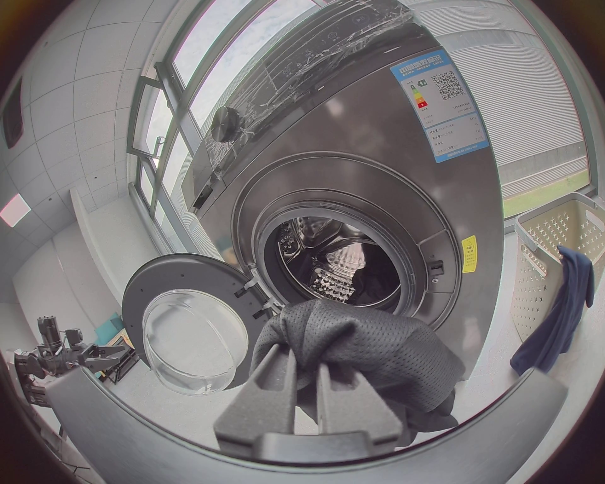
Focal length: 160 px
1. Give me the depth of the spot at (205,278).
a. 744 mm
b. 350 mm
b
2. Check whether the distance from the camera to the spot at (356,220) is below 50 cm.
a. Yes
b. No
a
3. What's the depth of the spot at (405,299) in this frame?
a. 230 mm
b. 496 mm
a
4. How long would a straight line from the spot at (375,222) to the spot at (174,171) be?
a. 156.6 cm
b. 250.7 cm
b
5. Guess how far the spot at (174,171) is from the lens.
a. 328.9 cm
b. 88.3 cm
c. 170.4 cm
c
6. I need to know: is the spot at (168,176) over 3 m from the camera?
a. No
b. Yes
a
